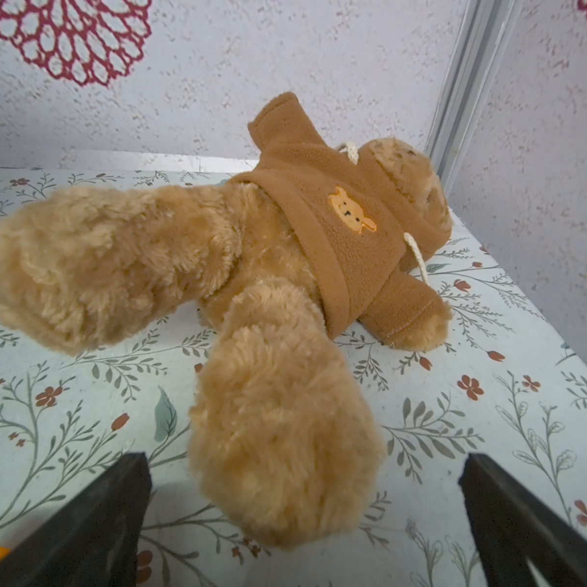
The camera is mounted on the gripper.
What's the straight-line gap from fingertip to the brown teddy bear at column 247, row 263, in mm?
roughly 119 millimetres
